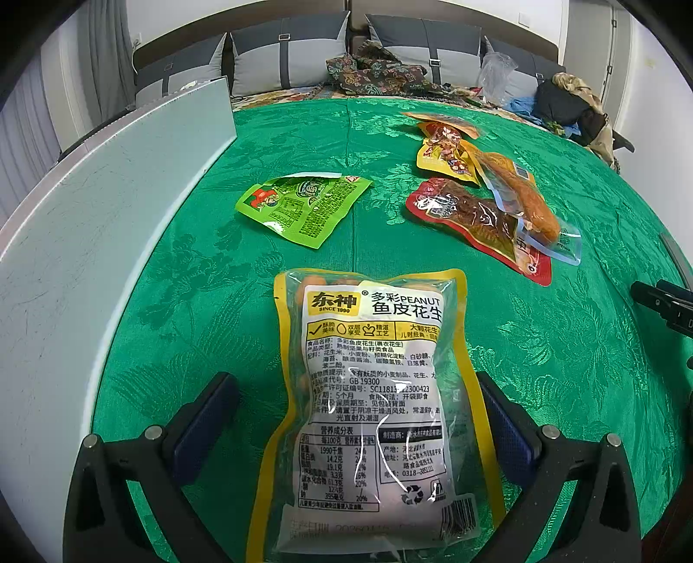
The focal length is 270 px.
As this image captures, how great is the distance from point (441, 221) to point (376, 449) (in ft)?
0.503

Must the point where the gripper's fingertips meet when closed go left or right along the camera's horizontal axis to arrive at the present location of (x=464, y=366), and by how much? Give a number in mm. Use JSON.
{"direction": "right", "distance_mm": 47}

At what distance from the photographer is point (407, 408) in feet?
0.270

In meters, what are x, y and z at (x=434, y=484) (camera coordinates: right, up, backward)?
(0.027, -0.059, -0.065)

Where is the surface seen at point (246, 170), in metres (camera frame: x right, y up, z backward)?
(-0.108, 0.132, -0.243)

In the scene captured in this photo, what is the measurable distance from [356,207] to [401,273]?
7.2cm

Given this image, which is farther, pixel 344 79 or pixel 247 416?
pixel 344 79

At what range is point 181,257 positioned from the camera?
168mm

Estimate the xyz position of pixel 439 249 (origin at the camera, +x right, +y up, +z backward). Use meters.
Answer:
(0.059, 0.031, -0.166)

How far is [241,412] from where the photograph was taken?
0.351 ft

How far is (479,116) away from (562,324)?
0.502 metres

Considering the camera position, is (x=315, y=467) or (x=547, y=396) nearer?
(x=315, y=467)

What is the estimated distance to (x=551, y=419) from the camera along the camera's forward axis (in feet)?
0.320

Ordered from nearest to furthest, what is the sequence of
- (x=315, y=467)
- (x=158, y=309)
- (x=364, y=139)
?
1. (x=315, y=467)
2. (x=158, y=309)
3. (x=364, y=139)

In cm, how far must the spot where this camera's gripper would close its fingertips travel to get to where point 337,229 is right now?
9.4

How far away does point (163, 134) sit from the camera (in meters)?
0.161

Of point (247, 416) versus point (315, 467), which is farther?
point (247, 416)

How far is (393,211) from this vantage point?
191mm

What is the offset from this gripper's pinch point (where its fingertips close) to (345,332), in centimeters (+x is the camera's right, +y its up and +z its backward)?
(-0.1, 2.1, 3.0)

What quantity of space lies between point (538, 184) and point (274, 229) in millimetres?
299

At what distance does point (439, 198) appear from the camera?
7.26 inches

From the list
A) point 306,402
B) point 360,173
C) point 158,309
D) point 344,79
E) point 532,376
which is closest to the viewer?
point 306,402

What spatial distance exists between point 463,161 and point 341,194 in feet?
0.465

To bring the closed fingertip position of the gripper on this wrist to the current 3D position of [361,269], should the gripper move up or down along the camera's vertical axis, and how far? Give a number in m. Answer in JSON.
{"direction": "up", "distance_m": 0.051}

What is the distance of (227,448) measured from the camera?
9.6 centimetres

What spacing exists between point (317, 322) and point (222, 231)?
0.129 metres

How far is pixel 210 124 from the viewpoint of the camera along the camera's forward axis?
234mm
